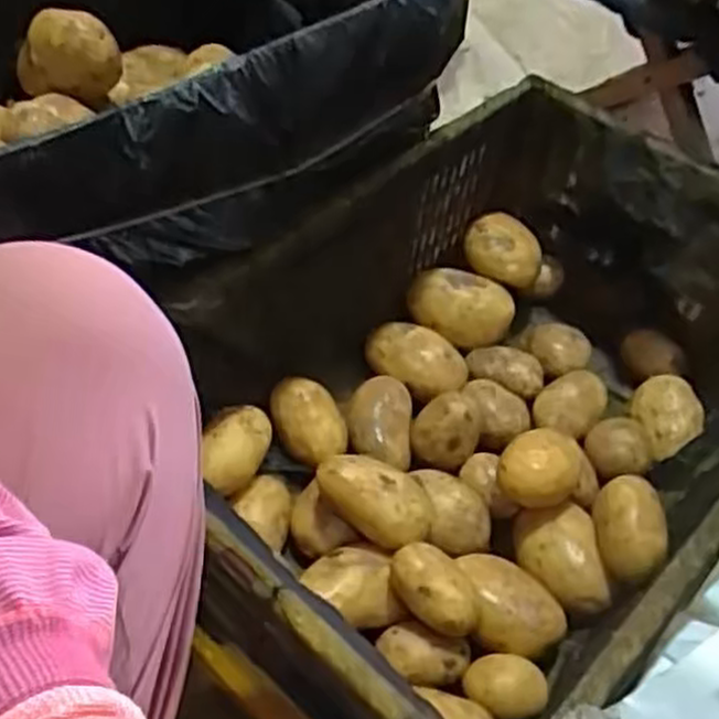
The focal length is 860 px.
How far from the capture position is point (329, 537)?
0.738 metres

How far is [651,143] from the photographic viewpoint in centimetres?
86.6

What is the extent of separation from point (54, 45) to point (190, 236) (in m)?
0.309

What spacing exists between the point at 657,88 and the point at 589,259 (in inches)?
14.84

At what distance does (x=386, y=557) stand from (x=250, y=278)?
0.821 feet

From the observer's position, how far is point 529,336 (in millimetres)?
939

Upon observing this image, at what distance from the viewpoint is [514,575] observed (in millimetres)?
715

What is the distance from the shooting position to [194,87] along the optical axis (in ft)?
1.862

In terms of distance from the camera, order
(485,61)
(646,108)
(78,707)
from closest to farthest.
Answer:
(78,707), (646,108), (485,61)

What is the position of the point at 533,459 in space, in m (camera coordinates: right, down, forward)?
(0.145, 0.084, 0.728)

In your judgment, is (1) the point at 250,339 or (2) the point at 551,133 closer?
(1) the point at 250,339

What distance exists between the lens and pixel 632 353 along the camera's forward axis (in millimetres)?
940

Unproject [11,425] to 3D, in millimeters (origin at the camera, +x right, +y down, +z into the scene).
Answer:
(-156, 29, 379)

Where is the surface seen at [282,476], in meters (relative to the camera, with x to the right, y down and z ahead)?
(-0.072, 0.109, 0.793)

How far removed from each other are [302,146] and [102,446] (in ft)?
1.171

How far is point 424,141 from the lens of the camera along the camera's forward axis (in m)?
0.827

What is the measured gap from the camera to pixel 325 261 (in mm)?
775

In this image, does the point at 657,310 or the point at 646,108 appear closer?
the point at 657,310

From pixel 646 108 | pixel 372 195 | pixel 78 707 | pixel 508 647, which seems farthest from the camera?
pixel 646 108

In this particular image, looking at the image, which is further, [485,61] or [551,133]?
[485,61]

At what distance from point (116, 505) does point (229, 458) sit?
335 mm

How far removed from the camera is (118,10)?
2.892 ft

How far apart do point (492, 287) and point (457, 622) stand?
15.12 inches
